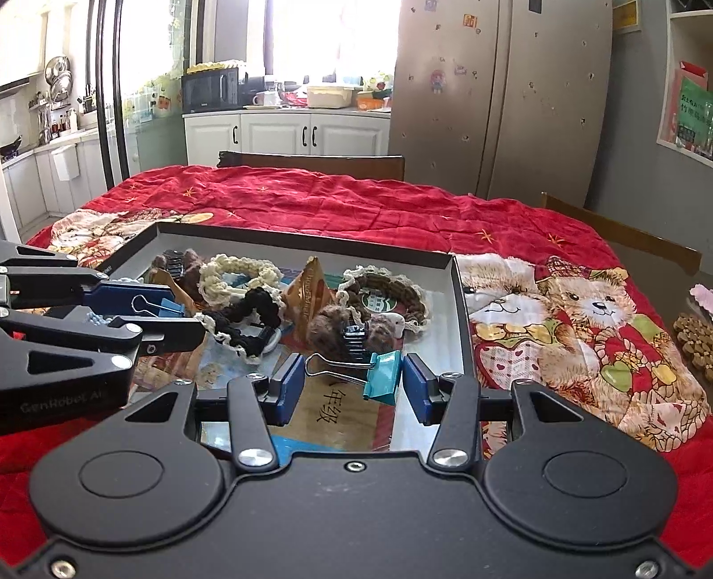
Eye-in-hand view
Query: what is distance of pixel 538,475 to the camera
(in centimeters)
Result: Roughly 4.5 centimeters
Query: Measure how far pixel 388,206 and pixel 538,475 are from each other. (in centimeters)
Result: Roughly 46.0 centimeters
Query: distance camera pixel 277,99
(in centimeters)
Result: Roughly 170.4 centimeters
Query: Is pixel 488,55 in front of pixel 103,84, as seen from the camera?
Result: Yep
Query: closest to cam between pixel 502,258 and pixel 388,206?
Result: Pixel 502,258
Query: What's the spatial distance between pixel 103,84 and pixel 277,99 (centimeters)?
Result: Roughly 104.2 centimeters
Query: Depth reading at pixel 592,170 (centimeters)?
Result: Roughly 109.1 centimeters
